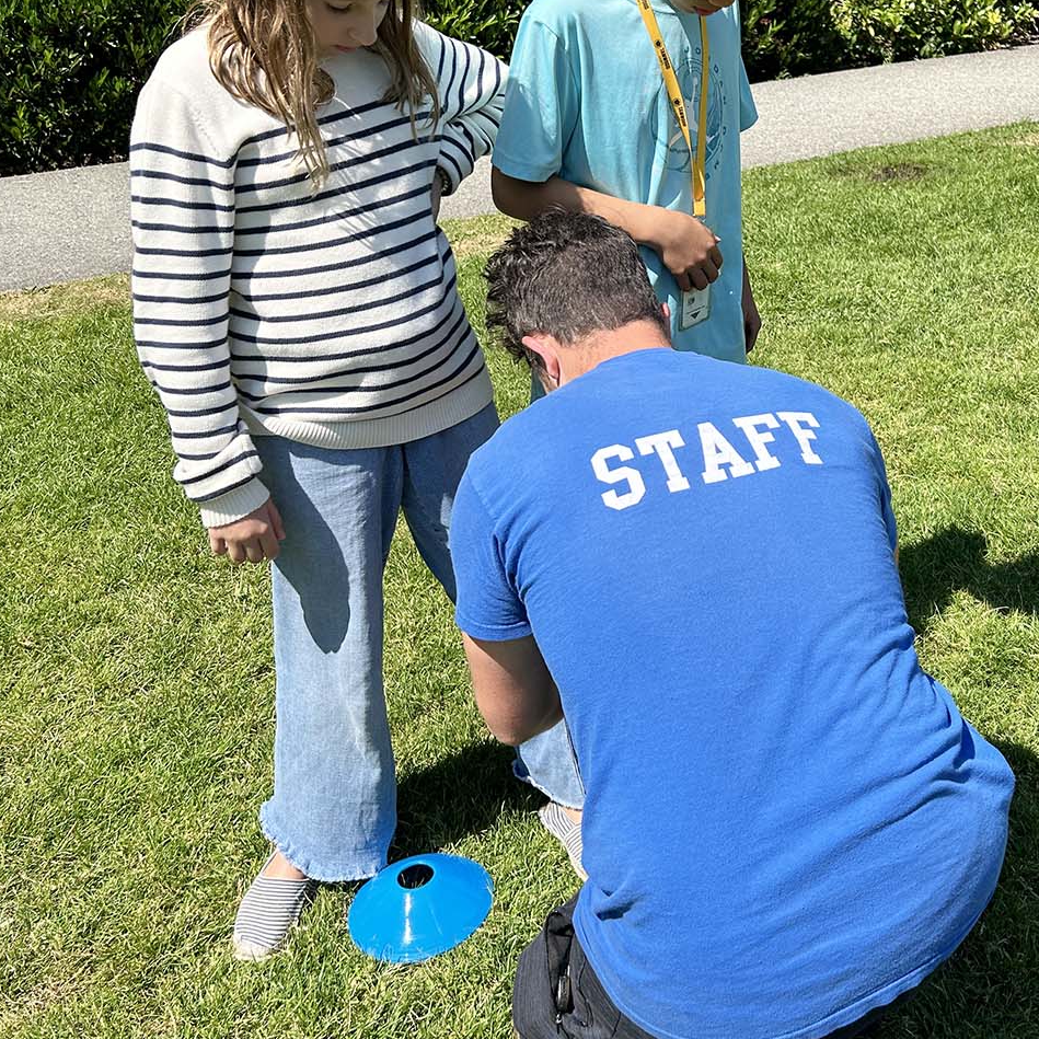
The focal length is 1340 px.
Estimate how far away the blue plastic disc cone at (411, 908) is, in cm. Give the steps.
Edges: (349, 908), (491, 908)
True size ≈ 27.0 cm
Apparent size = 491 - 349 = 142 px
Depth = focal length * true size / apparent size = 1340 * 27.0 / 142 = 254.8 cm
